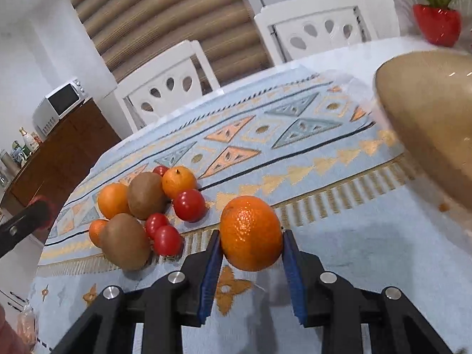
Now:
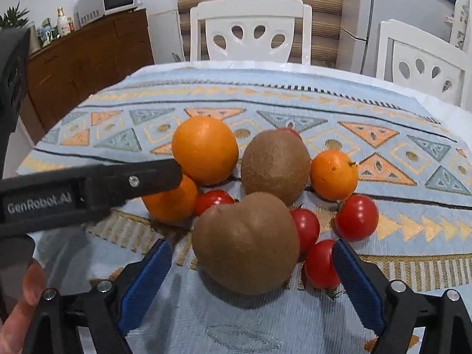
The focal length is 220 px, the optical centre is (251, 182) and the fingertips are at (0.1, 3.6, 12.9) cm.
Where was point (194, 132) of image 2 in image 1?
[105, 196]
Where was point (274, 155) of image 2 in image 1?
[134, 192]
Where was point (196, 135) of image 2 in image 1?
[105, 197]
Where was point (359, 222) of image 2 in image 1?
[185, 208]
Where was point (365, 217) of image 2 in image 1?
[188, 203]
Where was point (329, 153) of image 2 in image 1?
[168, 172]
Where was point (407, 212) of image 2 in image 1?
[247, 180]
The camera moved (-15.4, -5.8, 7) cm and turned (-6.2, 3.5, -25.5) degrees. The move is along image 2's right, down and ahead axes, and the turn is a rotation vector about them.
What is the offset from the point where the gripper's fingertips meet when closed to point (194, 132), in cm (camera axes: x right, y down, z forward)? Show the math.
Same point in image 1: (105, 196)
Lens distortion: too large to triangulate
Depth ≈ 16.0 cm
Right of the camera ≈ -4.3 cm
Down from the camera ≈ -3.7 cm
Offset = (right, down, depth) − fingertips = (-4.3, -3.7, 16.0) − (0.1, 3.6, 12.9) = (-4.4, -7.3, 3.1) cm
Would the fingertips close on that exact spot? no
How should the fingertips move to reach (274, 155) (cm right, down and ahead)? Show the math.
Same point in image 1: (134, 192)
Lens distortion: too large to triangulate
Depth ≈ 15.2 cm
Right of the camera = (x − centre x) × depth ÷ focal length = (274 − 251) × 15.2 ÷ 220 = 1.6 cm
Down from the camera = (y − centre y) × depth ÷ focal length = (155 − 182) × 15.2 ÷ 220 = -1.9 cm
Offset = (right, down, depth) − fingertips = (1.6, -1.9, 15.2) − (0.1, 3.6, 12.9) = (1.5, -5.5, 2.3) cm
Would the fingertips close on that exact spot? no
